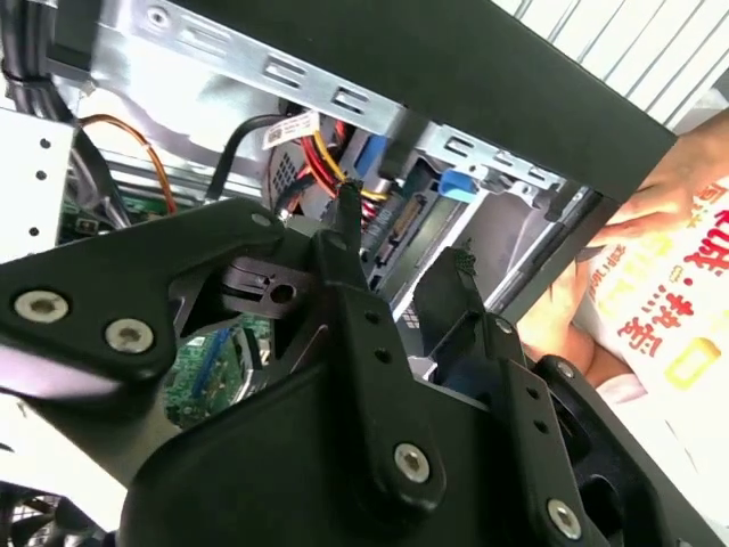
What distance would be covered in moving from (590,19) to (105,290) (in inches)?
15.58

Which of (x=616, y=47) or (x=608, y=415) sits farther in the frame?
(x=616, y=47)

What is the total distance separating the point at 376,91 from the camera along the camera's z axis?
0.442 ft

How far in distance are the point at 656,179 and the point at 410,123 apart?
370mm

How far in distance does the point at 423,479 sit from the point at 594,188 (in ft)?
0.578

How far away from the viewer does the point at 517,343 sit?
0.118 metres

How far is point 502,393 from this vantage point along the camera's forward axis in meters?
0.090

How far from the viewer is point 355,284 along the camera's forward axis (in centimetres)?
10.0

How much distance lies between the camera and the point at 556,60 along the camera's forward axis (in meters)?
0.147

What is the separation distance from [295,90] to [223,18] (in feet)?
0.086

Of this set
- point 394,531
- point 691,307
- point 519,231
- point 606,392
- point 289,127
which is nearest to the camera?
point 394,531

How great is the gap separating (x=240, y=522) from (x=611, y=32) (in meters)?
0.429

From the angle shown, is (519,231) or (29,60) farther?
(519,231)

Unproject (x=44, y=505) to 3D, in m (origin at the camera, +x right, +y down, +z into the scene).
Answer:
(-0.239, 0.176, 0.336)

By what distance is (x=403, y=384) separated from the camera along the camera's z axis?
0.077 meters

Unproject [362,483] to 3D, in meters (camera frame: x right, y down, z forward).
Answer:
(0.000, 0.029, 0.061)

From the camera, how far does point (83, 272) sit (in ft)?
0.227

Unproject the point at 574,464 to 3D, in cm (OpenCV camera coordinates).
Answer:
(4.8, 4.4, 10.2)

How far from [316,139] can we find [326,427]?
0.428 feet

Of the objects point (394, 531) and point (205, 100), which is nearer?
point (394, 531)

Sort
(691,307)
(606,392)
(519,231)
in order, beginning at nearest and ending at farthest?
(519,231) < (691,307) < (606,392)

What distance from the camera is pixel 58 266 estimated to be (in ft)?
0.223

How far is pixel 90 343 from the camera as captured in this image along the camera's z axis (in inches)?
2.38
